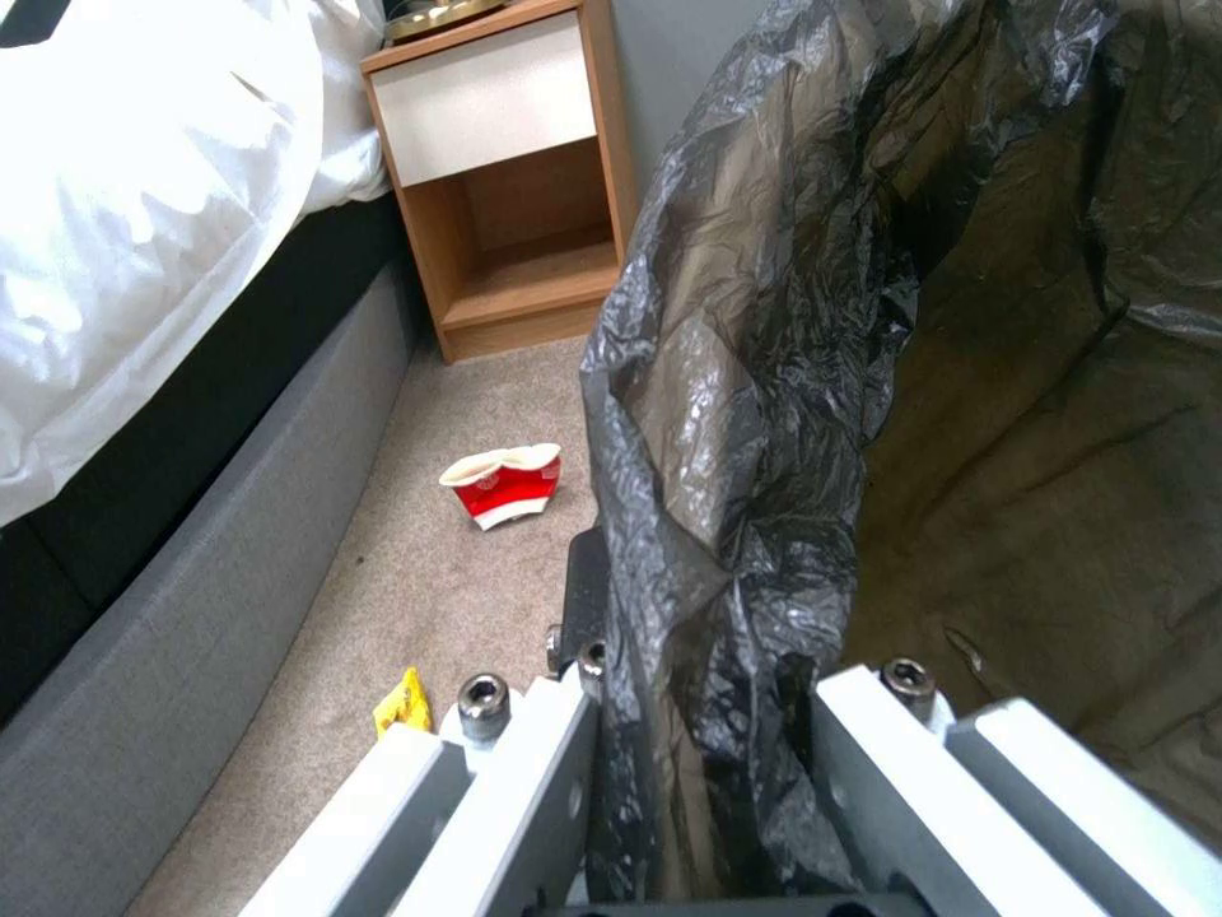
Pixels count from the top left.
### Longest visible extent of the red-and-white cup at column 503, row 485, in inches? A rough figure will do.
5 inches

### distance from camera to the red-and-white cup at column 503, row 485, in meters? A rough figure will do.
0.84 meters

